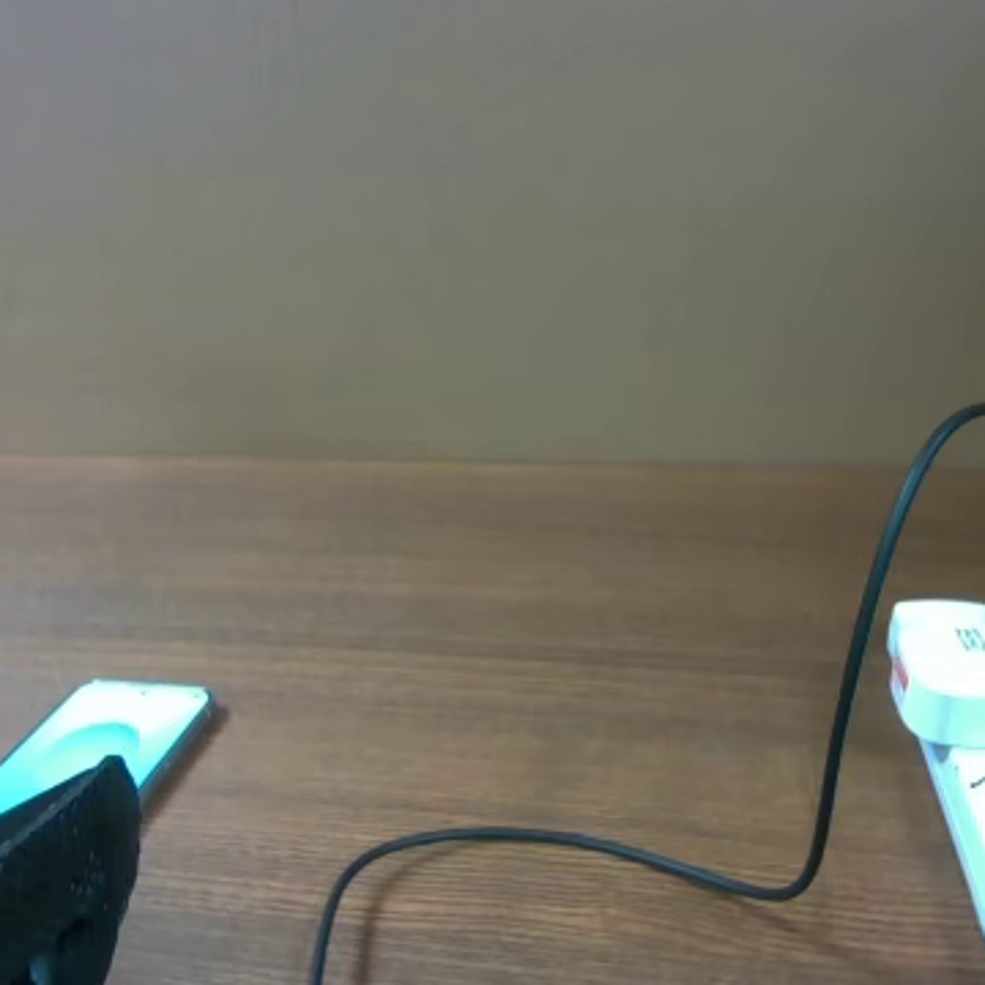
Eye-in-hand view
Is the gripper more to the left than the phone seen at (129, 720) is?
No

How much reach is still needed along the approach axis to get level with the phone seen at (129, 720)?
Projected onto the approach axis, the distance from the fingertips to the phone seen at (129, 720) comes to 23.2 cm.

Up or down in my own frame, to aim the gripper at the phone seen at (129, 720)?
In gripper coordinates, the vertical direction toward the phone seen at (129, 720) is down.

